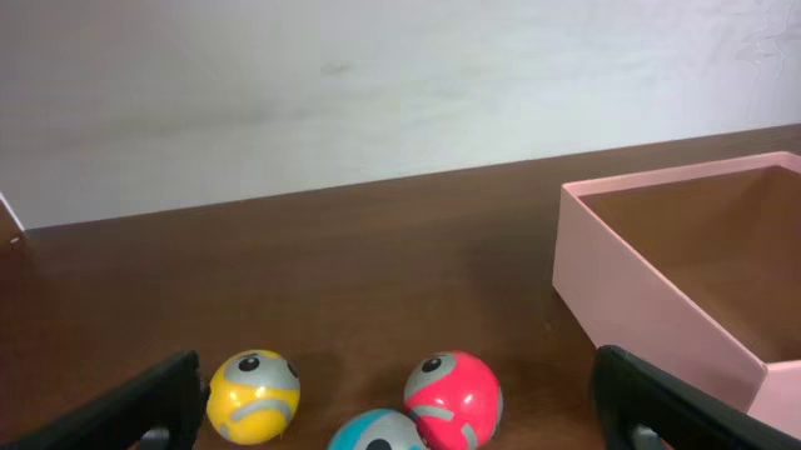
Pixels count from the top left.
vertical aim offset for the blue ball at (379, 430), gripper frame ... 11.0 cm down.
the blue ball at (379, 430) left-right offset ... 1.1 cm to the left.
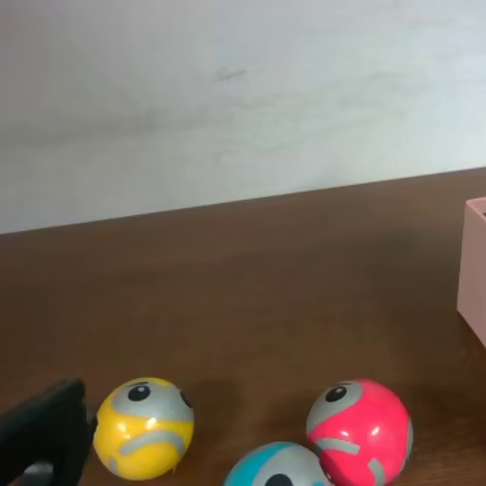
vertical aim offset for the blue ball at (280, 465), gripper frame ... 11.0 cm down.
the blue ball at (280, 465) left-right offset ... 1.1 cm to the left.
